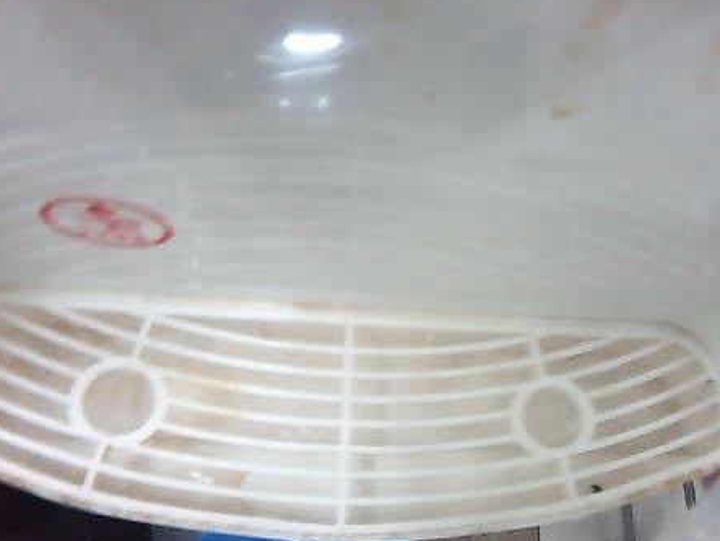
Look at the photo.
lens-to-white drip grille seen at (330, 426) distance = 8.2 in
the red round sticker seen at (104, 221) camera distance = 6.6 in
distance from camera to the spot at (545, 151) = 5.0 in
